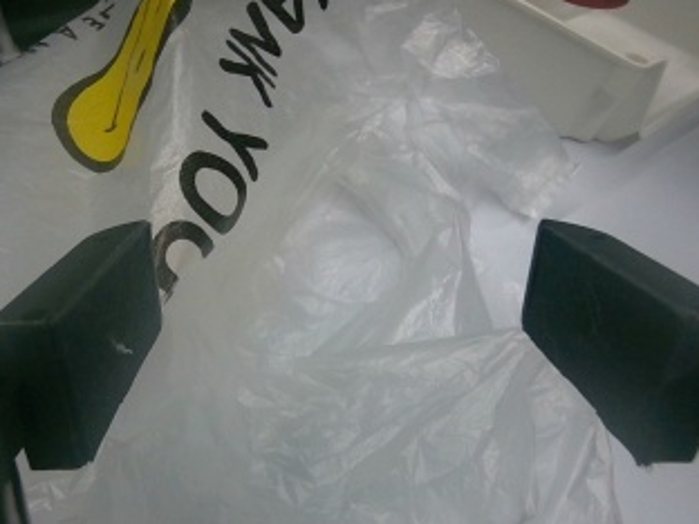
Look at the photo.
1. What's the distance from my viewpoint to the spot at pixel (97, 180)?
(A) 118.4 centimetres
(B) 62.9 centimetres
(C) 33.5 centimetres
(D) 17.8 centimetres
(D) 17.8 centimetres
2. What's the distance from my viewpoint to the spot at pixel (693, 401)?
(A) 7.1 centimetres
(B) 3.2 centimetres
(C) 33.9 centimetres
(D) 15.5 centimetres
(A) 7.1 centimetres
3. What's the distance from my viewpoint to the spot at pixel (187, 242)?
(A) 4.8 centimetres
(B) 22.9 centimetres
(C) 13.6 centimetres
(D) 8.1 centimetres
(C) 13.6 centimetres
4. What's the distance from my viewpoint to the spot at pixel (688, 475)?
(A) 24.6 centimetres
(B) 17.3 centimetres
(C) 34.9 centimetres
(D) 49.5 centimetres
(A) 24.6 centimetres
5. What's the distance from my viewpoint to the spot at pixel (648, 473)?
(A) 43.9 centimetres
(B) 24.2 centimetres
(B) 24.2 centimetres
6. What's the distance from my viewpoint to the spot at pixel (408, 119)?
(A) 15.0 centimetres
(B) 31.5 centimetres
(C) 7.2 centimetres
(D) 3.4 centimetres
(B) 31.5 centimetres
